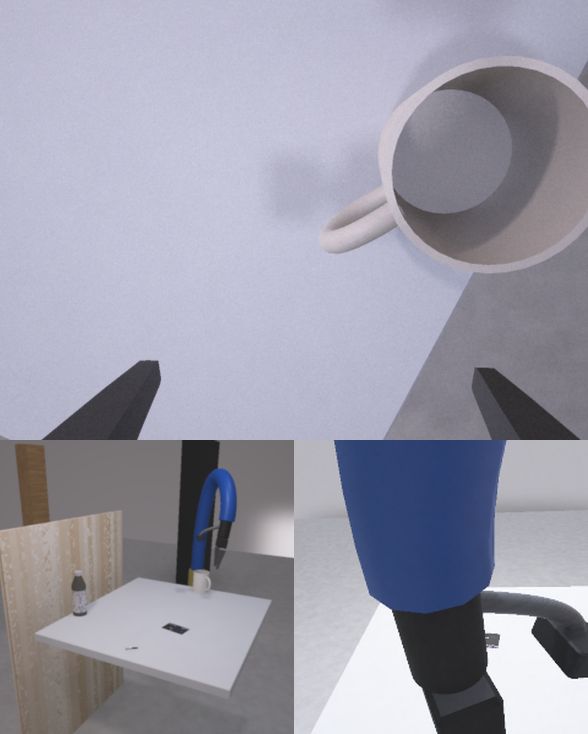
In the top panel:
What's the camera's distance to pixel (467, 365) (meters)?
Maybe 0.969 meters.
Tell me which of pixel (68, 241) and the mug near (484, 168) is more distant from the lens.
Pixel (68, 241) lies farther out.
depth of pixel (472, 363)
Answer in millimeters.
Maybe 966 millimeters.
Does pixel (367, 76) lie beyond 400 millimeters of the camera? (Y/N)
N
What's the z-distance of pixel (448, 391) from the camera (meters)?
It's roughly 0.990 meters from the lens.
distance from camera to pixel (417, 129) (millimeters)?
About 226 millimeters from the camera.
